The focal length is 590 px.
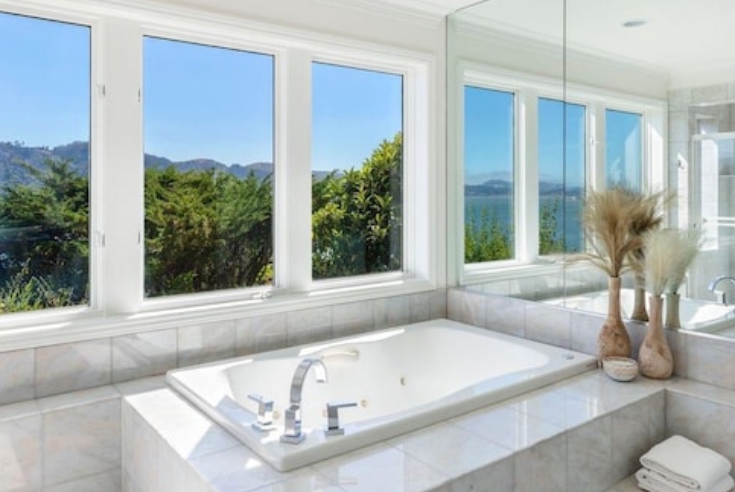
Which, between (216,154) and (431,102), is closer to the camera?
(216,154)

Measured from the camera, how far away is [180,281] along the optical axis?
2980mm

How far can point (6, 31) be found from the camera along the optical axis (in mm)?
2485

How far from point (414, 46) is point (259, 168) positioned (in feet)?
4.22

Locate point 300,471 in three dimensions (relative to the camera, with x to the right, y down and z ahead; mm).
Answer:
(-210, 705, 1829)

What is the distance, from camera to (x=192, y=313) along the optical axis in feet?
9.47

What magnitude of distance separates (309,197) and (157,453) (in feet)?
5.50

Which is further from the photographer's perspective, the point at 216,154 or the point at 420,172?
the point at 420,172

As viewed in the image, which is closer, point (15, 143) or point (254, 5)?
point (15, 143)

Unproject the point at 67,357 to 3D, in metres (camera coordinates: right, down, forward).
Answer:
(-1.31, 0.48, 2.54)

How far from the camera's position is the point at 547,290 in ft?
11.0

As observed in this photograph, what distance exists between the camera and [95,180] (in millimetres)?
2700

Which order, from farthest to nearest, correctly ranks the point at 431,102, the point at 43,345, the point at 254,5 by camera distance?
the point at 431,102
the point at 254,5
the point at 43,345

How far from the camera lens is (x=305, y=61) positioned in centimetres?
332

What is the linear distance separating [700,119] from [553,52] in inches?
36.9

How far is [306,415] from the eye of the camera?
2839mm

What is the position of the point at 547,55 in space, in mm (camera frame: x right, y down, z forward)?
(1019, -1081, 3357)

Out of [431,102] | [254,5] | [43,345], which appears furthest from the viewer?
[431,102]

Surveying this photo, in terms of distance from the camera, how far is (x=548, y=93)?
3385 millimetres

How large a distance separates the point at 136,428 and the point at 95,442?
0.24 m

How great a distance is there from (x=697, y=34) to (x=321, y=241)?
2157 millimetres

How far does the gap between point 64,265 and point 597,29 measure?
2.92m

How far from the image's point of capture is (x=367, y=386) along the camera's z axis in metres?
3.13
